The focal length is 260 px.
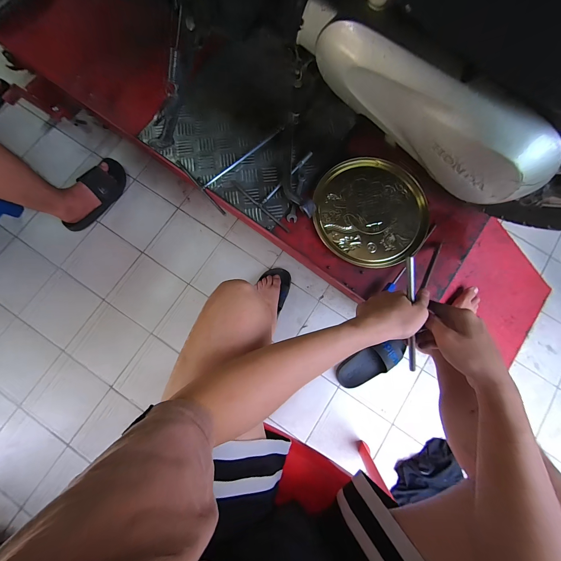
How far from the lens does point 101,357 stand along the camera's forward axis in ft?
2.741

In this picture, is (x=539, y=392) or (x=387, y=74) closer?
(x=387, y=74)

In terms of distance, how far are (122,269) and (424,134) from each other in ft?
3.019

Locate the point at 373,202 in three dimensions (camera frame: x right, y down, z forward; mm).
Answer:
(215, -180, 612)

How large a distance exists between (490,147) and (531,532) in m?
0.411

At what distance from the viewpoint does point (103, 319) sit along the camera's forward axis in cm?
86.7

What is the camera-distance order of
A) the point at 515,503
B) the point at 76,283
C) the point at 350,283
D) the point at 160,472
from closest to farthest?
the point at 160,472 < the point at 515,503 < the point at 350,283 < the point at 76,283

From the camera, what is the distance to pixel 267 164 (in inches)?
24.83

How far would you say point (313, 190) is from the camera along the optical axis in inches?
24.00

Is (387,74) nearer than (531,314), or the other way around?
(387,74)

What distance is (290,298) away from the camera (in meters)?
0.888

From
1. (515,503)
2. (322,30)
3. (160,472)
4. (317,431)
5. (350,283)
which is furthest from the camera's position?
(317,431)

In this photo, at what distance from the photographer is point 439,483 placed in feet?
2.446

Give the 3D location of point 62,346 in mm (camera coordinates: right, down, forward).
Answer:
(-699, 211, 847)

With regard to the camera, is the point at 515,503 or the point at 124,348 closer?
the point at 515,503

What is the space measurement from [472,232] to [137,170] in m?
1.082

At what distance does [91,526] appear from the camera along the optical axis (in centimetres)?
14.4

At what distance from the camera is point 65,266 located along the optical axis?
0.902 meters

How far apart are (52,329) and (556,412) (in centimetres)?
163.1

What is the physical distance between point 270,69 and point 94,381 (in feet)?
3.359

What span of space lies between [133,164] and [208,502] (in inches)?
43.00

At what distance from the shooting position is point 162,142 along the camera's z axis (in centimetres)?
50.2

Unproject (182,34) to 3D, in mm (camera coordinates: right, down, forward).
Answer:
(-143, -360, 387)
